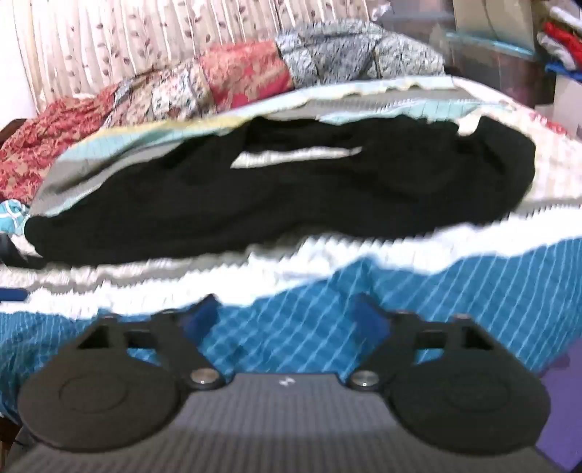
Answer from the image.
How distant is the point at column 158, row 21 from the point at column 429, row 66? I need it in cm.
approx 118.1 centimeters
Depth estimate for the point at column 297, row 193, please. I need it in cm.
Roughly 24.0 centimeters.
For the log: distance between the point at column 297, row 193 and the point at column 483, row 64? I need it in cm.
roughly 77.1 centimeters
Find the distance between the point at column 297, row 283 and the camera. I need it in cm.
About 19.4 centimeters.
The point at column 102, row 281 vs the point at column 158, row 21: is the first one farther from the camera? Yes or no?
No.
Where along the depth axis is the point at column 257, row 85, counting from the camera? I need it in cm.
It's about 63.3 centimeters away.
